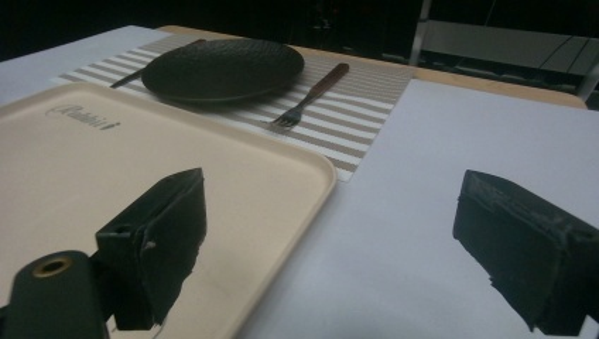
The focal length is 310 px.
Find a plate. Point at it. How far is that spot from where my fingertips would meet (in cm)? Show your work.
Where the fingertips would meet: at (323, 187), depth ≈ 11.2 cm
Plate: at (222, 67), depth ≈ 43.7 cm
Ahead = object depth - fingertip depth = 43.7 - 11.2 = 32.5 cm
Right of the fingertips ≈ -11.8 cm
Down from the fingertips ≈ -15.2 cm
Distance = √(ahead² + right² + down²) = √(32.5² + (-11.8)² + (-15.2)²) = 37.8 cm
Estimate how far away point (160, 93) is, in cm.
34.2
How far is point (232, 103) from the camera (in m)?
0.366
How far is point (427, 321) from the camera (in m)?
0.170
